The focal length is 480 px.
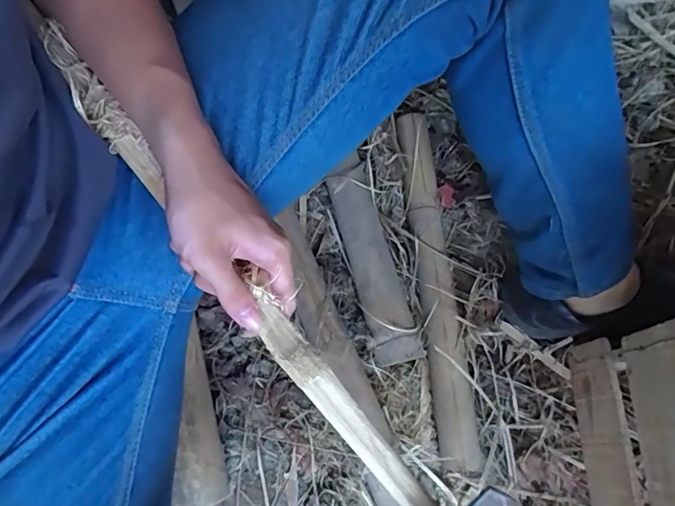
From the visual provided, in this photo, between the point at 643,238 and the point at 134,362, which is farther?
the point at 643,238

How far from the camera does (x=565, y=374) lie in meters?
0.58

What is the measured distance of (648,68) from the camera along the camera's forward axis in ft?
2.33

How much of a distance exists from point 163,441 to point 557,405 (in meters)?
0.44

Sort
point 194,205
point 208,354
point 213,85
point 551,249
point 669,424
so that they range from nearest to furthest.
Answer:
1. point 194,205
2. point 213,85
3. point 669,424
4. point 551,249
5. point 208,354

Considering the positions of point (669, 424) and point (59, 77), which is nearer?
point (59, 77)

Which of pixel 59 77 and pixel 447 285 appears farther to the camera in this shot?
pixel 447 285

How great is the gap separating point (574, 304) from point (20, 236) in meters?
0.51

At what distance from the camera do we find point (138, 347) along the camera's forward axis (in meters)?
0.38

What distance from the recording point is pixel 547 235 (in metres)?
0.47

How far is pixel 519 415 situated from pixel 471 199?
0.28 meters

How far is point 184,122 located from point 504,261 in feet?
1.49

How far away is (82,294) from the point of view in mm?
355

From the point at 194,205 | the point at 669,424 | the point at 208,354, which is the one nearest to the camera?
the point at 194,205

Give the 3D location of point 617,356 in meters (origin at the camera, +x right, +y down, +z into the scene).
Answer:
(0.286, 0.106, 0.488)

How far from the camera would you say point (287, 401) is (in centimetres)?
56.2

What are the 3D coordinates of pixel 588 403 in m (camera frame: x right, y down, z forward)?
(0.283, 0.170, 0.537)

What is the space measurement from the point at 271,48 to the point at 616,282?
420 mm

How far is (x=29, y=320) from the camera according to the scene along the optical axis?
0.32 metres

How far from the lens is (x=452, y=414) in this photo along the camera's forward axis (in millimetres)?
529

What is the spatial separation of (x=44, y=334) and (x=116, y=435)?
92 millimetres

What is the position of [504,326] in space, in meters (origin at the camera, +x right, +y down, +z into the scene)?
(0.203, 0.089, 0.581)

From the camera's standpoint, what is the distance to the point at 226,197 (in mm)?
316
